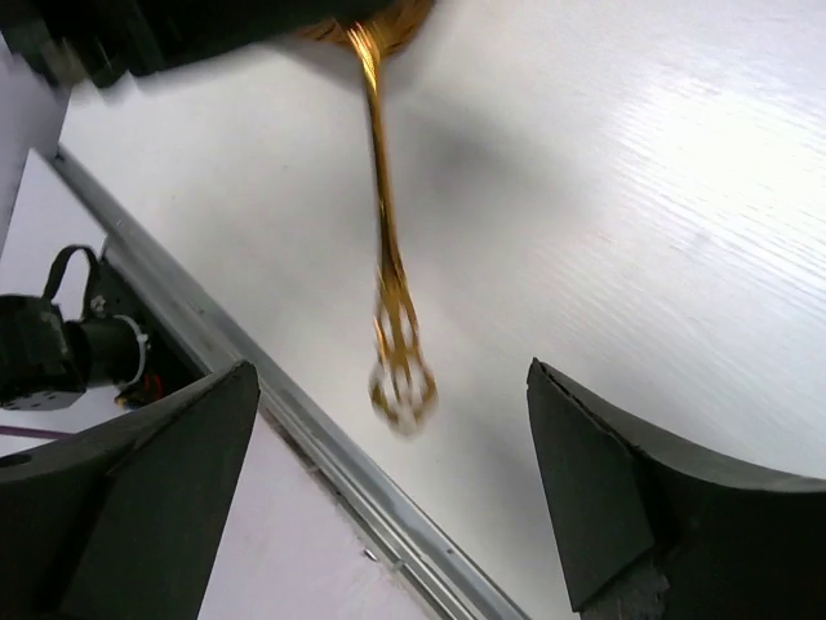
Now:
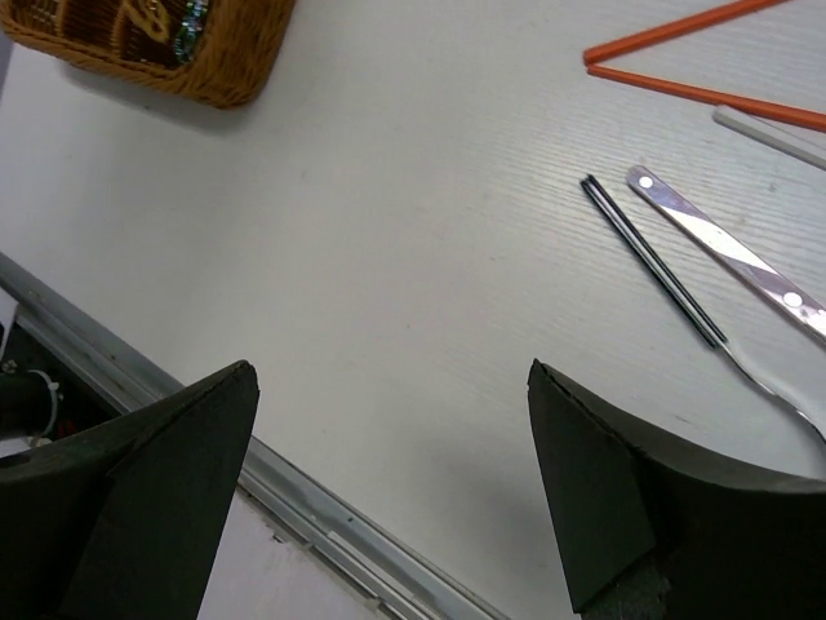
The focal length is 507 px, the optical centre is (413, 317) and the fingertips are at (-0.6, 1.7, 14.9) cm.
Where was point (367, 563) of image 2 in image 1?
[460, 597]
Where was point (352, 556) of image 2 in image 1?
[446, 586]
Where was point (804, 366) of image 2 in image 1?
out of view
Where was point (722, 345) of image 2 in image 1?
out of view
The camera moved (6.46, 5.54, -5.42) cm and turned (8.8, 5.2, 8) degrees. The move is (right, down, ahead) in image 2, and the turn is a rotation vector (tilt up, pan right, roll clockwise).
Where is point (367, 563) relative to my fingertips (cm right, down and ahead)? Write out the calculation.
Same point in image 1: (460, 597)
Lens distortion: small
Without the rotation = (460, 597) rotated by (-8.8, -5.2, -8) degrees = (464, 698)
Disparity in y = 698 - 563 = 135 px
Pixels from centre = 698 - 317 = 381 px
Depth = (focal length * move down - pixels from centre * move ahead) / disparity = (507 * 5.54 - 381 * (-5.42)) / 135 = (2808.78 - (-2065.02)) / 135 = 4873.8 / 135 = 36.1 cm
Right of the camera = (x - centre x) * depth / focal length = (367 - 413) * 36.1 / 507 = -3.3 cm
Down from the camera = (y - centre y) * depth / focal length = (563 - 317) * 36.1 / 507 = 17.5 cm
From the fingertips = (right, down, depth) - fingertips = (-3.3, 17.5, 36.1) - (-0.6, 1.7, 14.9) = (-2.7, 15.8, 21.2) cm
Between the fingers? no
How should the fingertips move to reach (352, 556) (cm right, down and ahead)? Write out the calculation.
Same point in image 1: (446, 586)
Lens distortion: small
Without the rotation = (446, 586) rotated by (-8.8, -5.2, -8) degrees = (447, 689)
Disparity in y = 689 - 556 = 133 px
Pixels from centre = 689 - 317 = 372 px
Depth = (focal length * move down - pixels from centre * move ahead) / disparity = (507 * 5.54 - 372 * (-5.42)) / 133 = (2808.78 - (-2016.24)) / 133 = 4825.02 / 133 = 36.3 cm
Right of the camera = (x - centre x) * depth / focal length = (352 - 413) * 36.3 / 507 = -4.4 cm
Down from the camera = (y - centre y) * depth / focal length = (556 - 317) * 36.3 / 507 = 17.1 cm
From the fingertips = (right, down, depth) - fingertips = (-4.4, 17.1, 36.3) - (-0.6, 1.7, 14.9) = (-3.8, 15.4, 21.4) cm
Between the fingers? no
